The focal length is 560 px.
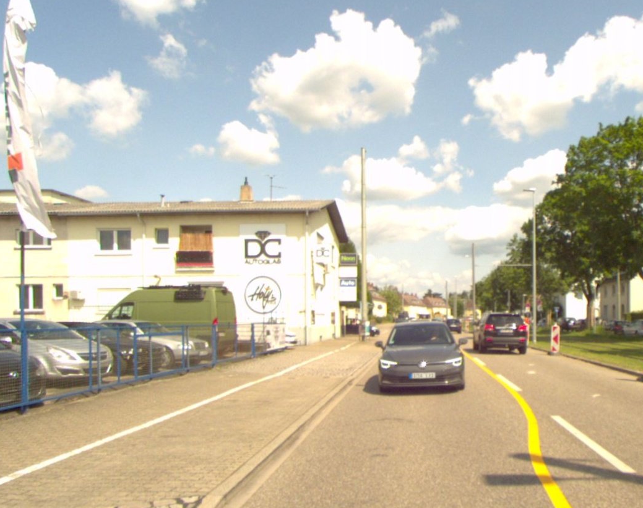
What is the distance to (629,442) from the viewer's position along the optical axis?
6.43 meters

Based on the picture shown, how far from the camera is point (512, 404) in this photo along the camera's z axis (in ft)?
31.4

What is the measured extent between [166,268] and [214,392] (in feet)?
69.0

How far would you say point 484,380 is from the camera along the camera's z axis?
43.3 feet

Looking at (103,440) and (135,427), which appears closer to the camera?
(103,440)

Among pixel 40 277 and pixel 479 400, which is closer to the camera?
pixel 479 400

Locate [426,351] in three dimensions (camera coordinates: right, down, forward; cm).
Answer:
(222, 202, 1135)

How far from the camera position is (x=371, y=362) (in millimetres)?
20176

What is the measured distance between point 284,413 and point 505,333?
501 inches

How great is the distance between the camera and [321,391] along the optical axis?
12200 mm

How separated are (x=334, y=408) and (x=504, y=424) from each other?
3593mm

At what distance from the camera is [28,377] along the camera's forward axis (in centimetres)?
917

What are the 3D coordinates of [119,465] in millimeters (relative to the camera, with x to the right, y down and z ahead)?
(-2192, 2371, 6430)

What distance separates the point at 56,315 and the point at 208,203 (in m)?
10.6

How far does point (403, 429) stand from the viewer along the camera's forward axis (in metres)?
8.09

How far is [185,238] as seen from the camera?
105 feet

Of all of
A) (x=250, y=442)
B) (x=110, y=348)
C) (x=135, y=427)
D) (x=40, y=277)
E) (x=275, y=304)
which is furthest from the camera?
(x=40, y=277)

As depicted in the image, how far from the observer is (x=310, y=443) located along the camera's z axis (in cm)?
749

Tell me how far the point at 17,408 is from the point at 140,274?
76.9ft

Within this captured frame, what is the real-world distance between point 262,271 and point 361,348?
6.72 meters

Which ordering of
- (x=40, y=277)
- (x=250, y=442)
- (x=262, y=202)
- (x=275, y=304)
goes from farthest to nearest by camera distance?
(x=262, y=202), (x=40, y=277), (x=275, y=304), (x=250, y=442)

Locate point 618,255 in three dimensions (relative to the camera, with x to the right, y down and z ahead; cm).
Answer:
(1929, 2, 3418)
